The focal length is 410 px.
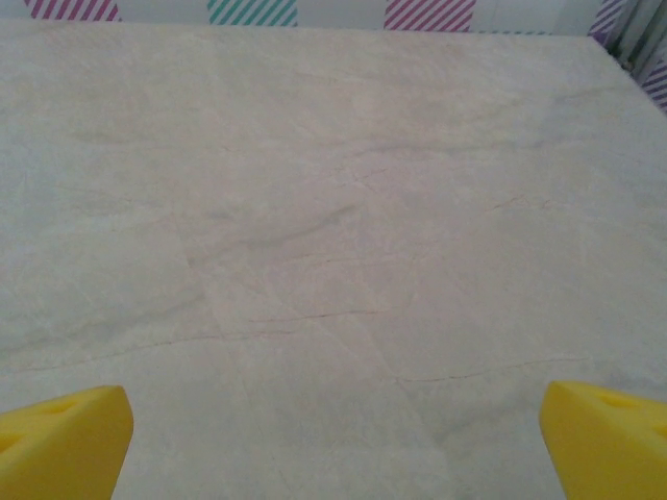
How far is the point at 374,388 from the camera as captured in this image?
0.547 feet

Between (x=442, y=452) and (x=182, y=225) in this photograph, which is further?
(x=182, y=225)

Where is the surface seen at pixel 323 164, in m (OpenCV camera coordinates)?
(-0.003, -0.055, 0.258)

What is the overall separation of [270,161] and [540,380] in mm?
189

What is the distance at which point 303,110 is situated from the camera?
29.7 cm

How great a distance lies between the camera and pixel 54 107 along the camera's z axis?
0.954 feet

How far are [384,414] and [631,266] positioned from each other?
0.157 m

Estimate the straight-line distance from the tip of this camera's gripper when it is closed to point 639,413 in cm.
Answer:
5.8

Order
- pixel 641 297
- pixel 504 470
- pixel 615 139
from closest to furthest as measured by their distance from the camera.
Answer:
pixel 504 470
pixel 641 297
pixel 615 139

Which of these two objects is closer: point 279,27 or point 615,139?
point 615,139

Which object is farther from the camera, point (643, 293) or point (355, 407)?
point (643, 293)

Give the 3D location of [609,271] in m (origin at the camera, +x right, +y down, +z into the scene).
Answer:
(0.145, 0.010, 0.210)

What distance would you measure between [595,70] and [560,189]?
18.1 cm

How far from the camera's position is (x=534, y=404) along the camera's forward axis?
0.164 m

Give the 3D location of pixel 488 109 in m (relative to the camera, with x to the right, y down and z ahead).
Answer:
(0.120, -0.106, 0.305)

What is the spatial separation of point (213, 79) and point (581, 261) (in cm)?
28.6

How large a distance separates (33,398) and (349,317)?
5.19 inches

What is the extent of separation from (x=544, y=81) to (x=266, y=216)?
26.9cm

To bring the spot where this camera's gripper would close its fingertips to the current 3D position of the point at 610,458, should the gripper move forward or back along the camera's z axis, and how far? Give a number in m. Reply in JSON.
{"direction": "back", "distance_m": 0.021}

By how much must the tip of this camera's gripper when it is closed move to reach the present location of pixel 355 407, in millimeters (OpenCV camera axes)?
(9, 27, 69)

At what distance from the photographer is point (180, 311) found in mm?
187

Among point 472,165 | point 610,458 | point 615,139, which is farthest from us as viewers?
point 615,139

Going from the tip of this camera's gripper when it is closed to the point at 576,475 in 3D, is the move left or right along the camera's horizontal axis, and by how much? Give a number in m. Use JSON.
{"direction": "right", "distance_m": 0.048}

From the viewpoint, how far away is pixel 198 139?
0.271m

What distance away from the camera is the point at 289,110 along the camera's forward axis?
11.66 inches

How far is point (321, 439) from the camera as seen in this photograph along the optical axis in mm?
154

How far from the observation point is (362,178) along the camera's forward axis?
250 millimetres
